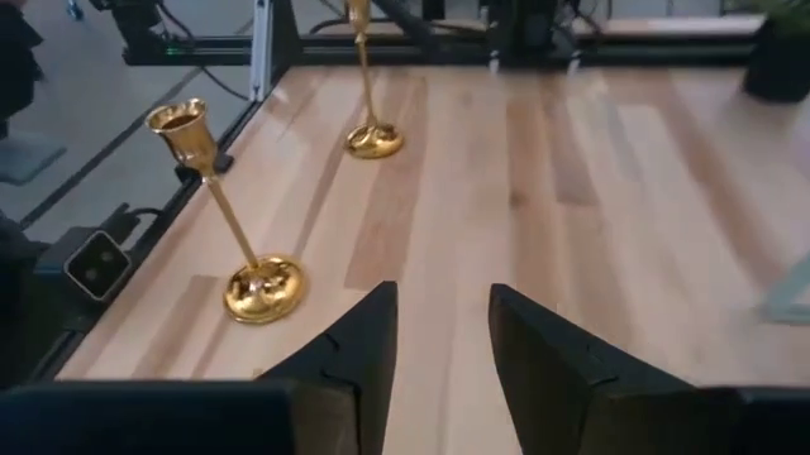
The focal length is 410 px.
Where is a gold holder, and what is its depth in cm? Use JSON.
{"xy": [266, 290], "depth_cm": 31.4}
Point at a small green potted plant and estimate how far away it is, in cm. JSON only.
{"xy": [777, 76], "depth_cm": 44.4}
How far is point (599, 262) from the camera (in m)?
0.32
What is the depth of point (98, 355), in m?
0.29
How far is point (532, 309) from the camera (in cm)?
8.8
